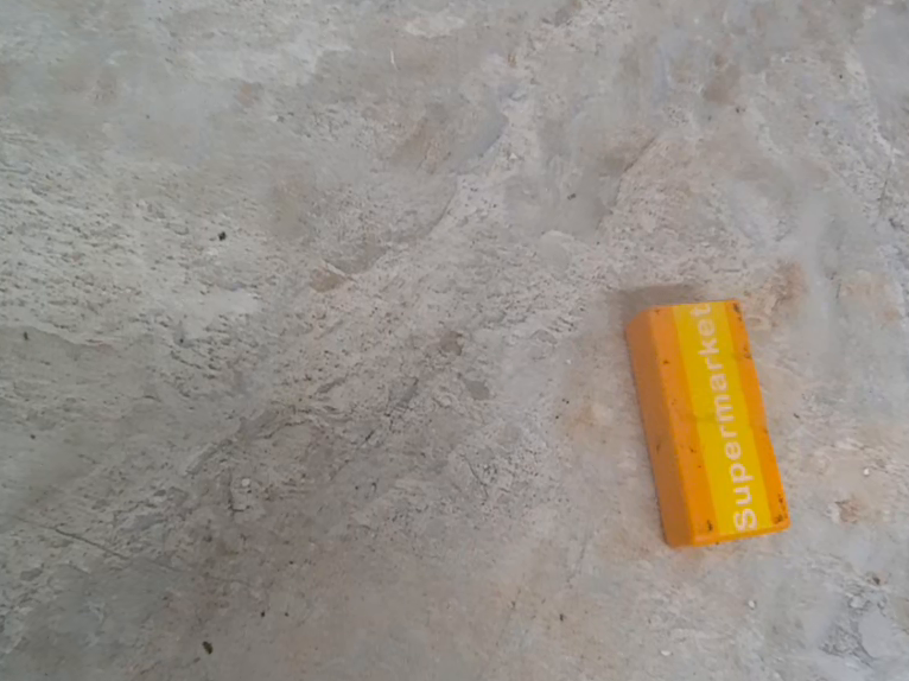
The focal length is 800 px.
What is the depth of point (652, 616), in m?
0.205
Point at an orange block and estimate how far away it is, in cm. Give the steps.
Pixel: (707, 421)
Edge pixels: (644, 433), (764, 411)
Size in pixels = √((764 - 644)² + (433 - 411)²) = 122 px
True size ≈ 3.1 cm
Distance from the camera = focal length × true size / size in pixels = 800 × 3.1 / 122 = 20.3 cm
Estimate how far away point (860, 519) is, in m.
0.225
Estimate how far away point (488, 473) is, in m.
0.201
